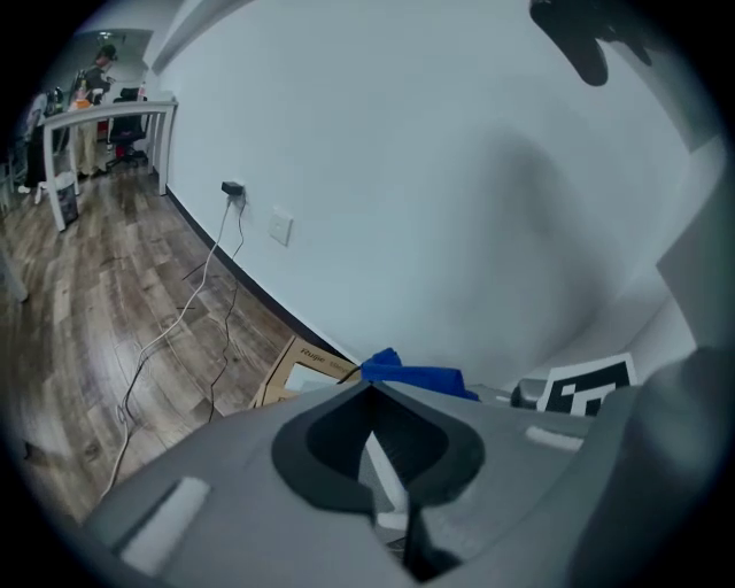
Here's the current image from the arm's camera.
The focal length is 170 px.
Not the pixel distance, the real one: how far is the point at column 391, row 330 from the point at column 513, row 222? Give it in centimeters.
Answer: approx 37.4 cm
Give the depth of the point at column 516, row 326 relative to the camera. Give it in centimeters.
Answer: About 32.3 cm from the camera.
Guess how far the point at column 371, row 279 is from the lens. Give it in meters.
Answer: The camera is 0.418 m from the point at column 371, row 279.
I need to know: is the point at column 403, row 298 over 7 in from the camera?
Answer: yes
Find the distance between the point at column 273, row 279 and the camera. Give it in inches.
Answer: That's 22.2 in.
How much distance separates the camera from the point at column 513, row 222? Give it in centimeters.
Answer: That's 25.0 cm.
